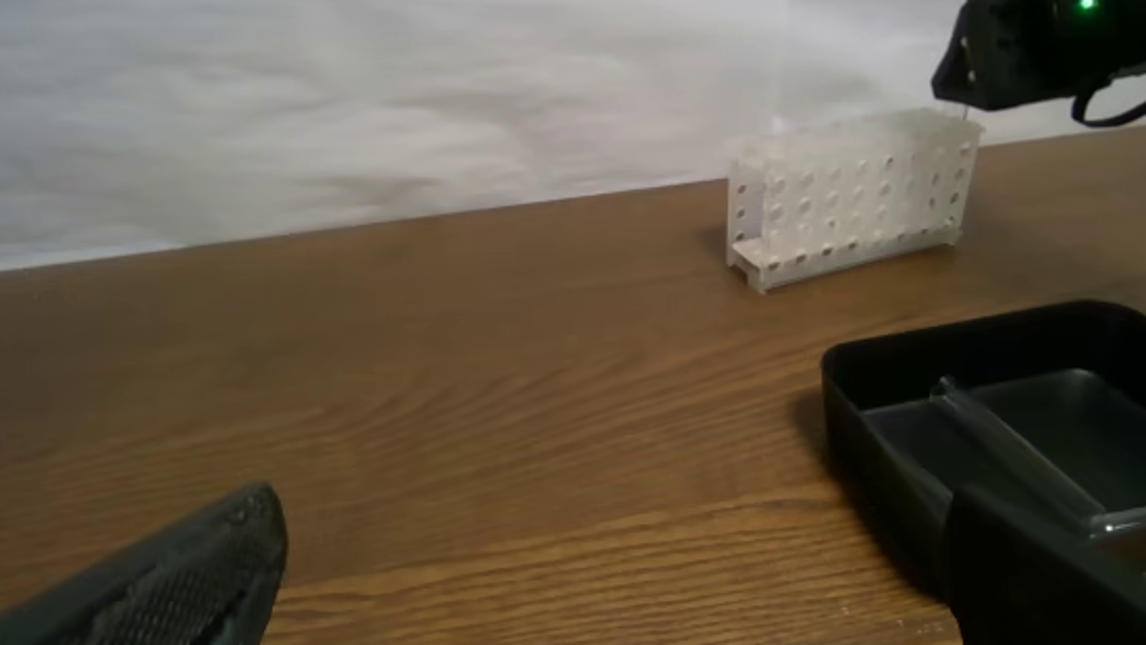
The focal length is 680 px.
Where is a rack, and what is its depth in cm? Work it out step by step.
Location: (855, 200)
Endpoints: (729, 221), (971, 170)
Span in pixels = √((971 - 729)² + (221 - 170)²) = 247 px
Physical span ≈ 18.1 cm
Distance = focal length × physical span / span in pixels = 680 × 18.1 / 247 = 49.8 cm
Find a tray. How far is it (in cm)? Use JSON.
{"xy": [872, 392], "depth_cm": 36.0}
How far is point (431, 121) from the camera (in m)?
0.588
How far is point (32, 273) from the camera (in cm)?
58.0
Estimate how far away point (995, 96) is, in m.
0.373
